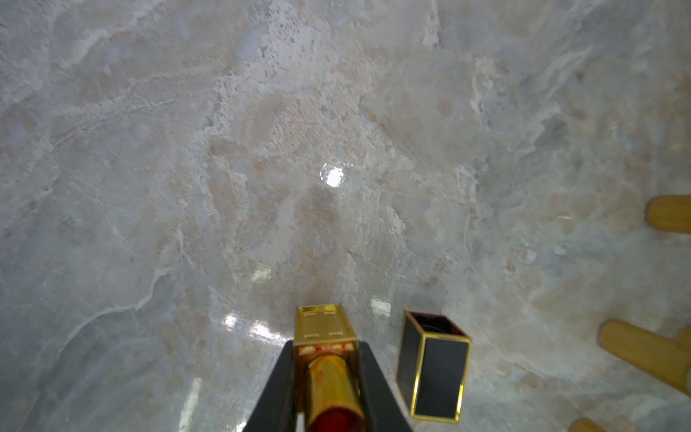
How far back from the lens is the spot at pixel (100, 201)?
Maybe 12.0cm.

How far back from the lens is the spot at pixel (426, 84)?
Maybe 12.2cm.

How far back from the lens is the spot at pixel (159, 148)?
Maybe 12.0cm.

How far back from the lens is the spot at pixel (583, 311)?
Maybe 13.1cm.

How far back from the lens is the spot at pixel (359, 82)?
Maybe 12.1cm.

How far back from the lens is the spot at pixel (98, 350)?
Maybe 12.4cm.

